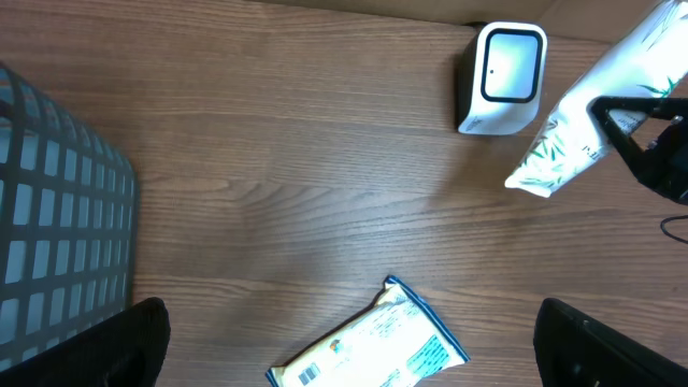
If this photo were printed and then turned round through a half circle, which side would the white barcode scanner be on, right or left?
left

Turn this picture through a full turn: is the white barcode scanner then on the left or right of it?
right

